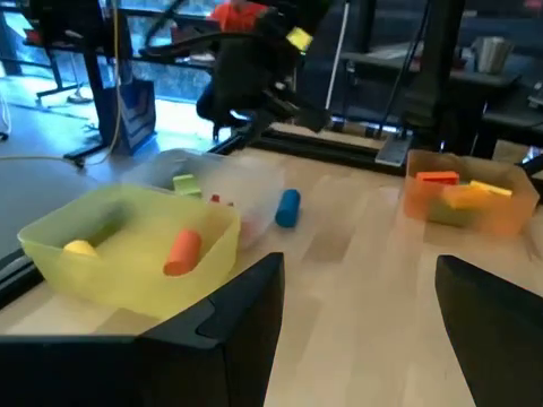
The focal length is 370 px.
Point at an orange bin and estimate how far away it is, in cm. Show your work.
Location: (501, 215)
Edge pixels: (405, 182), (535, 204)
Size in the image = sqrt((535 - 405)**2 + (204 - 182)**2) = 132 px
Real size ~ 18.1 cm
Depth = focal length * real size / size in the image = 370 * 18.1 / 132 = 50.7 cm
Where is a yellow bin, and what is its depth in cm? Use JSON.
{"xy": [127, 218], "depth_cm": 45.8}
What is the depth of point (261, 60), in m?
0.35
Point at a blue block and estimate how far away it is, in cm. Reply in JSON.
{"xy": [287, 210], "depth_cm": 49.9}
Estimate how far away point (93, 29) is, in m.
1.99
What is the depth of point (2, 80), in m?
3.94
